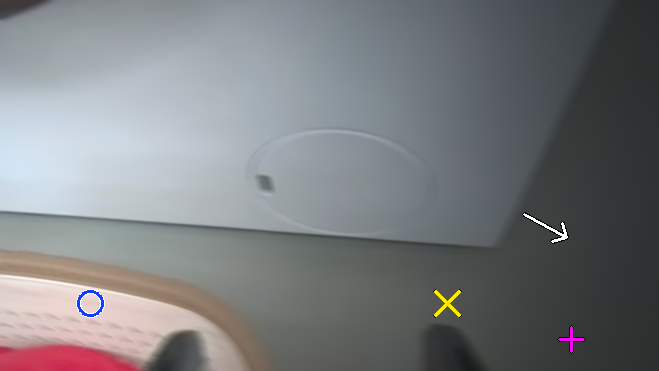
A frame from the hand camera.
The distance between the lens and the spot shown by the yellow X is 0.375m.
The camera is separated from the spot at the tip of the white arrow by 0.393m.
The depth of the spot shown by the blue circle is 0.259m.
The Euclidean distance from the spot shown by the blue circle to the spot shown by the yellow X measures 0.229m.
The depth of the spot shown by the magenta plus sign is 0.365m.
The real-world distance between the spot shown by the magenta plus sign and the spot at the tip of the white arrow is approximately 0.071m.
